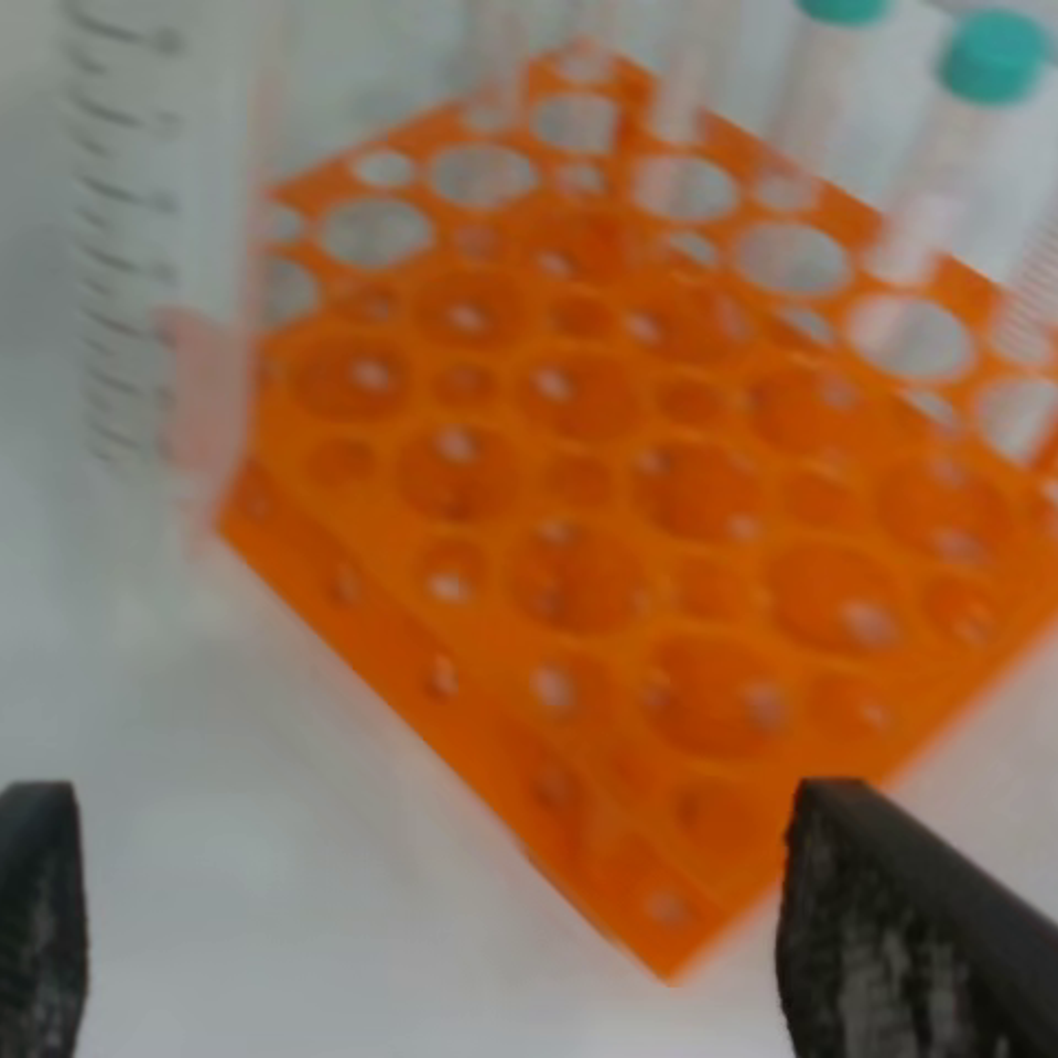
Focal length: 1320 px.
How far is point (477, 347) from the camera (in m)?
0.333
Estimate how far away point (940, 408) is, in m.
0.318
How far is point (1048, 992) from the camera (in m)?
0.083
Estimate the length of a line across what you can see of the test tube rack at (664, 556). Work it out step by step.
True size ~ 17.6 cm
Edges: (372, 686), (872, 210)
Size in the image = sqrt((872 - 372)**2 + (686 - 210)**2) = 690 px
